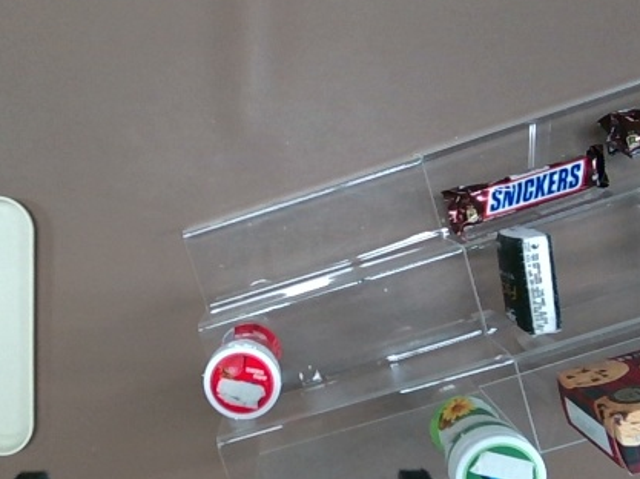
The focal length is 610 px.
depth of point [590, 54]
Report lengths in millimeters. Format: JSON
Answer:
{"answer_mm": 576}
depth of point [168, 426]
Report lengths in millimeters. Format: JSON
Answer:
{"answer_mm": 589}
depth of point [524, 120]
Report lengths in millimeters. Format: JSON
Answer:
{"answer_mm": 577}
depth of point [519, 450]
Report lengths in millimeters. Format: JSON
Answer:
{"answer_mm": 346}
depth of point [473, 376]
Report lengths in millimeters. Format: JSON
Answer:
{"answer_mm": 527}
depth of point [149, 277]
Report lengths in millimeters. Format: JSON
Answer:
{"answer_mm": 578}
